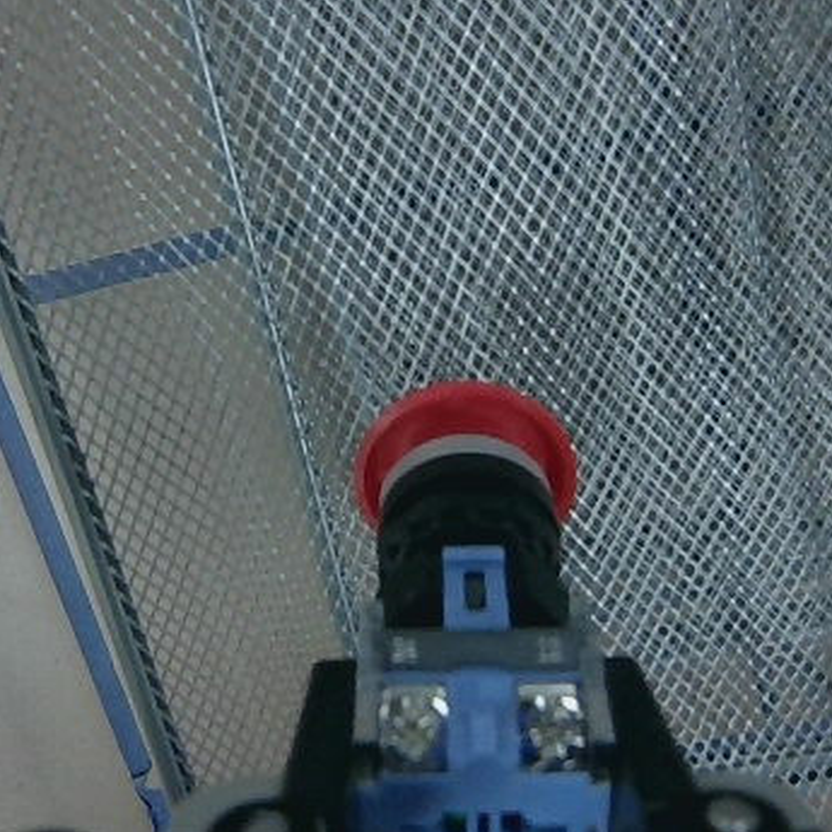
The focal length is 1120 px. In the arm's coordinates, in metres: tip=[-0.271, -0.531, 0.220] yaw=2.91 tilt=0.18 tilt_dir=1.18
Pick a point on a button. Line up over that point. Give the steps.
Button: pixel (461, 471)
Spot straight below the gripper: (442, 324)
Error right in the image ≈ 0.000 m
Error up in the image ≈ 0.027 m, after correcting for the viewing angle (in raw pixels, the point is below the landing spot)
Image right, in the arm's axes = (cos(yaw), sin(yaw)) = (cos(2.91), sin(2.91)) = (-0.973, 0.230)
Image up, in the arm's axes = (-sin(yaw), cos(yaw)) = (-0.230, -0.973)
Move = error right × image right + error up × image up = 0.000 × (-0.973, 0.230) + 0.027 × (-0.230, -0.973) = (-0.006, -0.026) m
Target = tip + move = (-0.271, -0.531) + (-0.006, -0.026) = (-0.277, -0.557) m
Distance to move = √((-0.006)² + (-0.026)²) = 0.027 m
Lined up before moving (within 0.02 m)? 0.027 ≥ 0.02, so no
